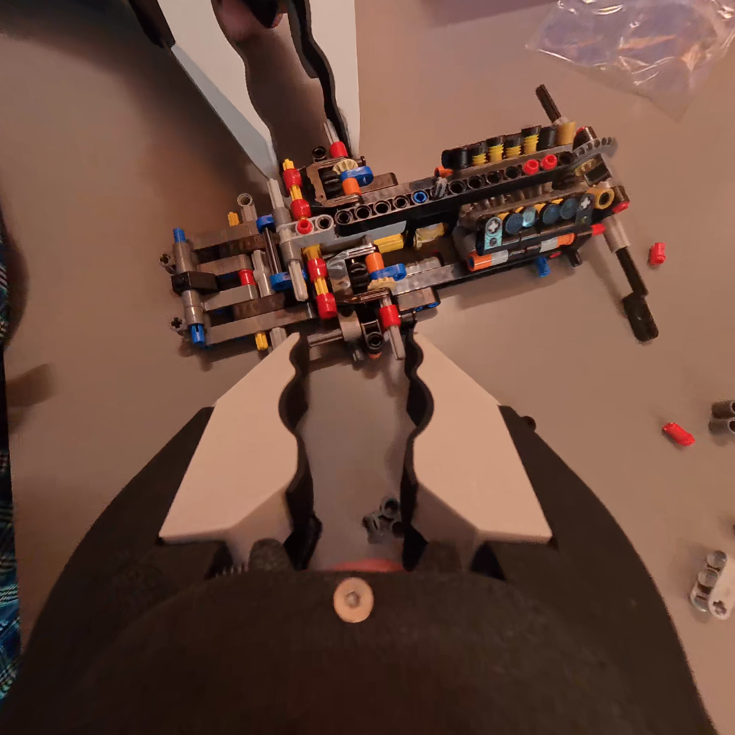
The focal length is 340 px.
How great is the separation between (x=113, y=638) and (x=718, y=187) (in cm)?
28.6

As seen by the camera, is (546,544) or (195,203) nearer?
(546,544)

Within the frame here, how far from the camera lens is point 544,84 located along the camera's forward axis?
0.196m

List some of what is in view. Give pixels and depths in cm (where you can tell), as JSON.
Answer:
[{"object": "white connector", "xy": [718, 591], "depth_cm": 12.6}, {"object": "small grey connector", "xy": [383, 515], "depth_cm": 13.3}, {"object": "clear plastic bag", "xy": [650, 32]}, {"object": "red pin", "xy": [677, 434], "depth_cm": 14.4}, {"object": "model", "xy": [390, 226], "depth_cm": 14.6}, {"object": "red-bushed axle", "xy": [390, 319], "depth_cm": 13.8}]

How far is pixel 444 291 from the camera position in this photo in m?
0.165

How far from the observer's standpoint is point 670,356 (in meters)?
0.157

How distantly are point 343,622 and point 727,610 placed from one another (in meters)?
0.161

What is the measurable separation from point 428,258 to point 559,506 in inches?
5.04

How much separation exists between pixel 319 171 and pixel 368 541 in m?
0.160

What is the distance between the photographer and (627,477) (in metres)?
0.144

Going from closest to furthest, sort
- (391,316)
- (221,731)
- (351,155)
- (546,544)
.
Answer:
(221,731), (546,544), (391,316), (351,155)

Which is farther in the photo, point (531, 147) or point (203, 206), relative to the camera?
point (203, 206)

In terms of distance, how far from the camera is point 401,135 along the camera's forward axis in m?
0.188

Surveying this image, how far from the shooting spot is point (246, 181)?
7.06 inches

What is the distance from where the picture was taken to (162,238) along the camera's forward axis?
17.0 centimetres

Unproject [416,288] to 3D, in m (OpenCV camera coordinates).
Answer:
(0.022, -0.036, 0.153)

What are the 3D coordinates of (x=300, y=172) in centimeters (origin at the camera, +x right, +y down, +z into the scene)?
(-3.1, -8.8, 15.0)

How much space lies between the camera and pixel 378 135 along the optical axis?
0.187 m
